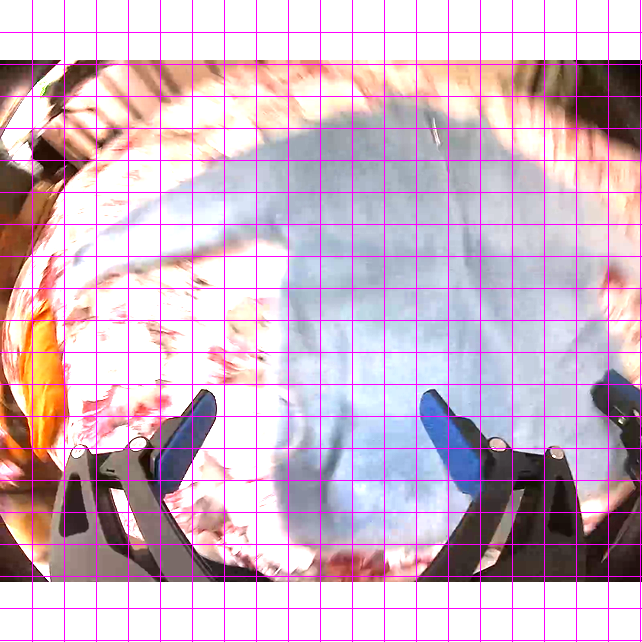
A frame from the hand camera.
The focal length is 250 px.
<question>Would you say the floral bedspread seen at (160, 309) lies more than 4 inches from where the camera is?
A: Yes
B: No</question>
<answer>A</answer>
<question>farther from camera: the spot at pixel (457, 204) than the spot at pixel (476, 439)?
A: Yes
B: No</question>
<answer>A</answer>
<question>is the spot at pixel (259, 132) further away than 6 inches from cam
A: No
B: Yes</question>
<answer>B</answer>
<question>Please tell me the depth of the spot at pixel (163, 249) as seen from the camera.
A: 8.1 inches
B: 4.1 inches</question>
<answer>A</answer>
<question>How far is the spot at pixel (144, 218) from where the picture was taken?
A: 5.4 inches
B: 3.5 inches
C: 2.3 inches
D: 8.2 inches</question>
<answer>D</answer>
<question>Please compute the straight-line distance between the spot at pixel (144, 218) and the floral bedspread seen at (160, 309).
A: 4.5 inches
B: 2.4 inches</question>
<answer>A</answer>
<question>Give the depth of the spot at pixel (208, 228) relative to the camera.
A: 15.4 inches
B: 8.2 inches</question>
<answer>B</answer>
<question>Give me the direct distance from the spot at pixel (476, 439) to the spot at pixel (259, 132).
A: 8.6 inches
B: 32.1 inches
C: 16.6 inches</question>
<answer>C</answer>
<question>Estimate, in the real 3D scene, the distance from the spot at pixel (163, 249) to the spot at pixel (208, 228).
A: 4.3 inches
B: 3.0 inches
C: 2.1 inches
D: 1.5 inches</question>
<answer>C</answer>
